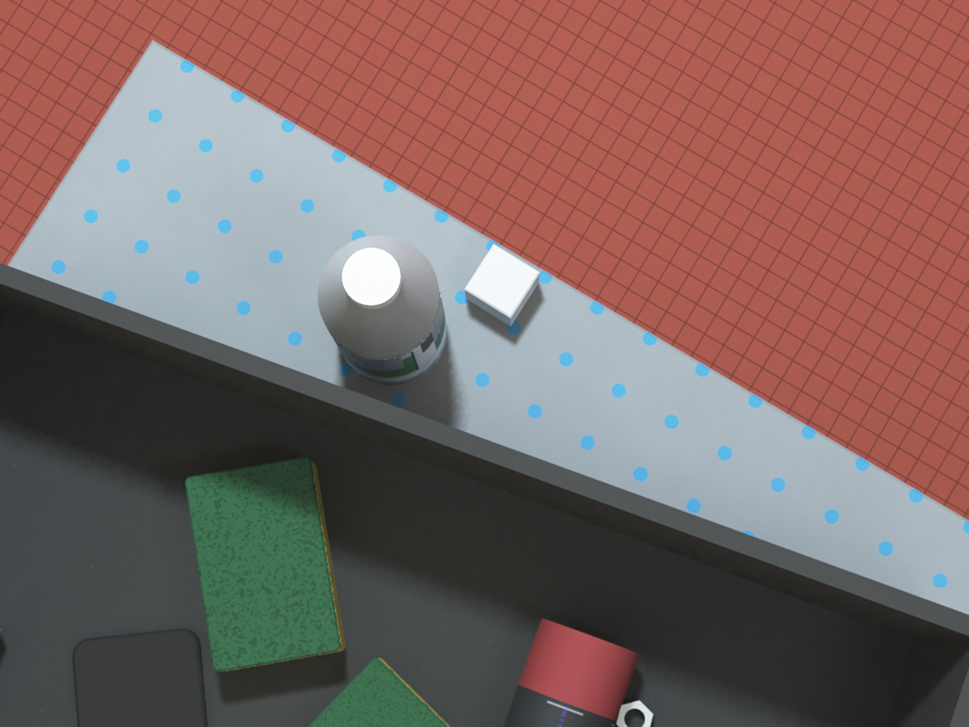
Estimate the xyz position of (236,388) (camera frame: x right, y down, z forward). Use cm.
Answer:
(-14.6, 1.5, 118.5)

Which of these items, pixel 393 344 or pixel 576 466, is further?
pixel 576 466

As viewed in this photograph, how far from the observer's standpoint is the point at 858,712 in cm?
118.9

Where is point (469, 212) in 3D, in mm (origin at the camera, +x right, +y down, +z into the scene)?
(-16, -163, 2184)

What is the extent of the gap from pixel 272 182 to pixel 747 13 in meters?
1.09

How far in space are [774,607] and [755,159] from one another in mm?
1062

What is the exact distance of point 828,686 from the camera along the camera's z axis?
3.910ft

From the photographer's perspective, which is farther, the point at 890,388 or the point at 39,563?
the point at 890,388

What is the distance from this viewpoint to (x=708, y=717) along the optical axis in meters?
1.19

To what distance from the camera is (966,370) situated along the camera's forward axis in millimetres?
2152

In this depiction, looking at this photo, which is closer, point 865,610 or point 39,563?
point 865,610

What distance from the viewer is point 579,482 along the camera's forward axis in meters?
1.04

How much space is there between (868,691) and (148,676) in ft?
1.39

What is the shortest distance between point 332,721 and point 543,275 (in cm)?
29.6

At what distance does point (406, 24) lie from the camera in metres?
2.21

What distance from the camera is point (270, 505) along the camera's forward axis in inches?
46.16

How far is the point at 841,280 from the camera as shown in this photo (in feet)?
7.11

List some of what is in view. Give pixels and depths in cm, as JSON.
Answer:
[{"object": "sponge", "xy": [265, 564], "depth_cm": 116.8}, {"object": "bottle", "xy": [383, 308], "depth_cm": 106.9}]
